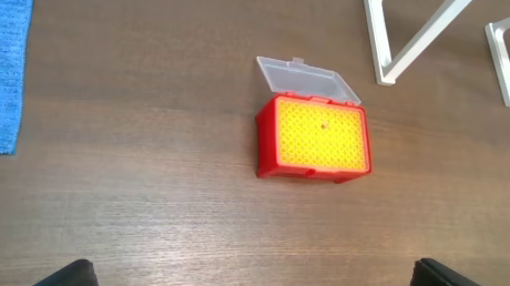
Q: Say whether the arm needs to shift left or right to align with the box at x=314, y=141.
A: right
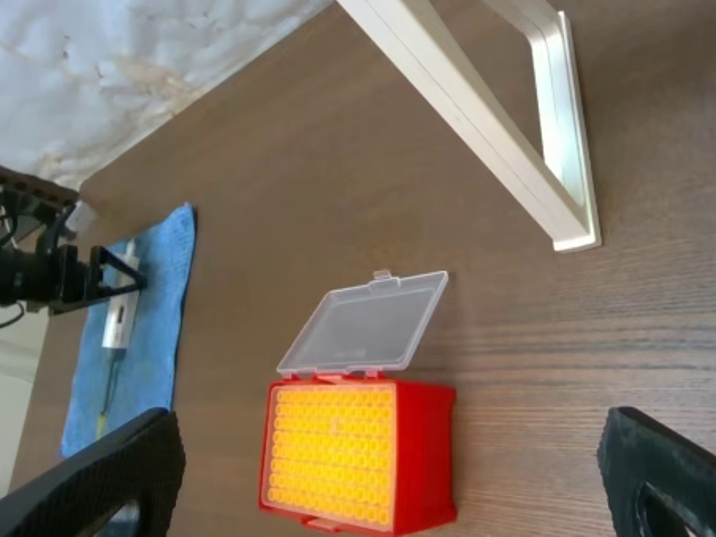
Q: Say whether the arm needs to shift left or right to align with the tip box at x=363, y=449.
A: left
